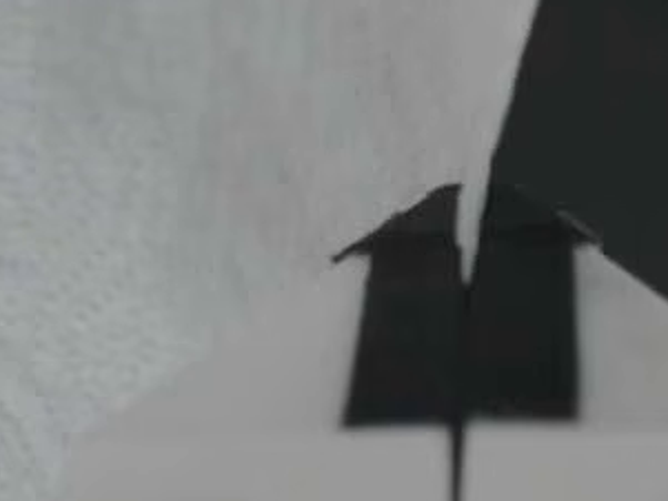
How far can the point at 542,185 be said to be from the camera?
0.256m

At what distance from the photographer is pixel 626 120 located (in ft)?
0.866

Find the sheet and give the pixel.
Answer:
[85, 244]

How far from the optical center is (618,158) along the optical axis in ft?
0.858

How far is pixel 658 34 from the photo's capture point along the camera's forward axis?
27.0 cm
